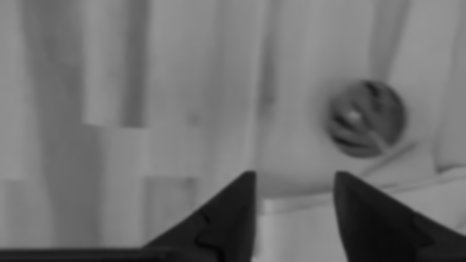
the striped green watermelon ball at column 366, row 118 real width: 5.8 centimetres
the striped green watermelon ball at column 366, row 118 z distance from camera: 21.9 centimetres
